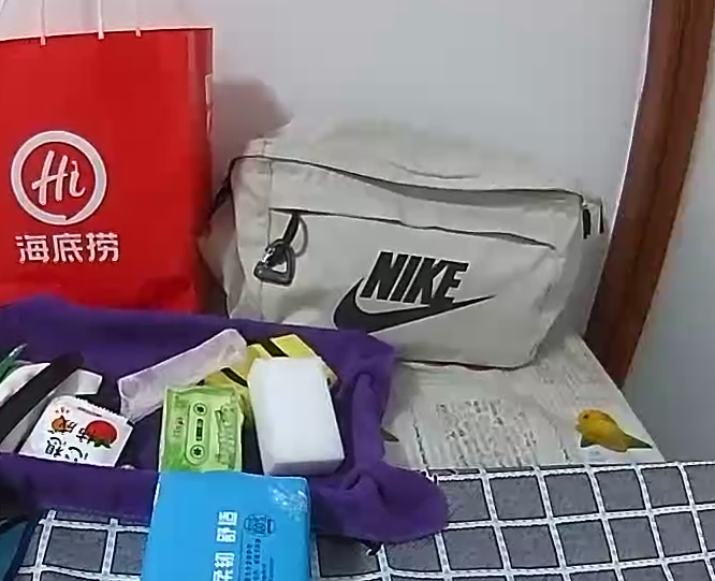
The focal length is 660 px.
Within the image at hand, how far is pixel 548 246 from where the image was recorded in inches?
23.97

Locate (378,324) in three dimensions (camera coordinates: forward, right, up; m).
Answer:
(0.573, 0.018, -0.029)

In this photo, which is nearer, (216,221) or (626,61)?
(216,221)

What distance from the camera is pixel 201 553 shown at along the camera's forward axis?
0.996 ft

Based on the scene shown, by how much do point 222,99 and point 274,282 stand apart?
21.9 centimetres

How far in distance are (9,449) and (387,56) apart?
0.518 meters

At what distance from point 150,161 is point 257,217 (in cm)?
10.7

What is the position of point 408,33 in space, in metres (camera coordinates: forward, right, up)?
(0.655, 0.061, 0.269)

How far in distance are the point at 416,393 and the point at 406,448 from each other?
7.4 centimetres

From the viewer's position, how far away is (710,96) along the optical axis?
65.0 cm

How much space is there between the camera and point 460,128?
2.330ft

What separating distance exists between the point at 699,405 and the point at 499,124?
14.96 inches

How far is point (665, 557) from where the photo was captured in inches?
16.28

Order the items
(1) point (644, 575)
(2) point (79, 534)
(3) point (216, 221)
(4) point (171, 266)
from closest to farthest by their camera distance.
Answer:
(2) point (79, 534) → (1) point (644, 575) → (4) point (171, 266) → (3) point (216, 221)

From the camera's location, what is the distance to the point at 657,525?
43.3cm

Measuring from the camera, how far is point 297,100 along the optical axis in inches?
26.20

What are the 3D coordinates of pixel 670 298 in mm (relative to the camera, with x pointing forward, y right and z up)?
(740, 380, 8)

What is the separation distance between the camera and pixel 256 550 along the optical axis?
1.014 feet

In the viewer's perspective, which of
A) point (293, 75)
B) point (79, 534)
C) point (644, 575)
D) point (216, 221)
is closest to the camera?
point (79, 534)

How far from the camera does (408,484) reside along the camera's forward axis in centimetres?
41.3

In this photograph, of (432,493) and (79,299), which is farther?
(79,299)

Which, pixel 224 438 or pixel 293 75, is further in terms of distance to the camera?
pixel 293 75

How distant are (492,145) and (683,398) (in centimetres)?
35.8
